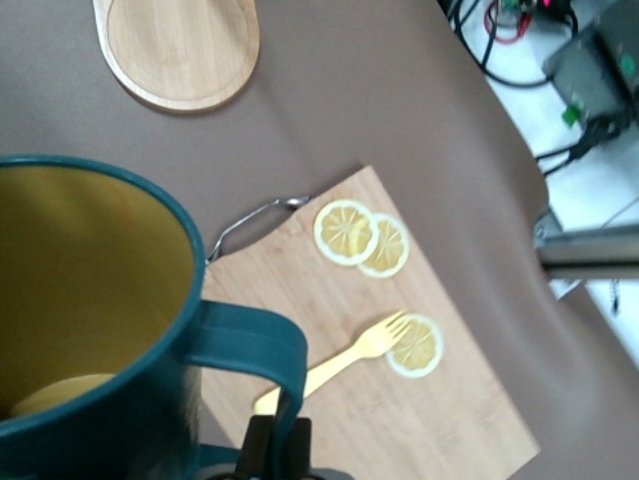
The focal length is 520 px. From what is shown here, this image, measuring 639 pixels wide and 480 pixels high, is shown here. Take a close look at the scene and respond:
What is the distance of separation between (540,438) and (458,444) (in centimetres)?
9.7

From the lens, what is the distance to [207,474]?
0.12 m

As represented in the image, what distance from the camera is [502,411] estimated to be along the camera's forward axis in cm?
49.6

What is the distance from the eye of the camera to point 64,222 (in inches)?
5.64

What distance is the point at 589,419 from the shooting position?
1.753 feet

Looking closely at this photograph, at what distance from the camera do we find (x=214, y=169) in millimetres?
462

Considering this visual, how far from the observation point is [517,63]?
0.56m

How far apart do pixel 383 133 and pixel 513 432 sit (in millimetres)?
319

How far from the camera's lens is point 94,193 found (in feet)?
0.45

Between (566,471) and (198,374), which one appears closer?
(198,374)

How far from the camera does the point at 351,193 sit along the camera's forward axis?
0.47 meters

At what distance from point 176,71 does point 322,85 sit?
13.3 centimetres

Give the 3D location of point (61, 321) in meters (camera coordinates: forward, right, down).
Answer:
(0.165, -0.084, 0.027)

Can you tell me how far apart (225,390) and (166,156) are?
20.9 cm

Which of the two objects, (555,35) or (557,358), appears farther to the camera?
(555,35)

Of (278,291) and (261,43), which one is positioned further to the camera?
(261,43)

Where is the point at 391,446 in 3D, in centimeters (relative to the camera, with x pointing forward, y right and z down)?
(46.6, 6.6, 19.1)

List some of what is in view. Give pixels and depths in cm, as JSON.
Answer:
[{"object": "cup", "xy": [37, 346], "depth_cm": 16.6}]
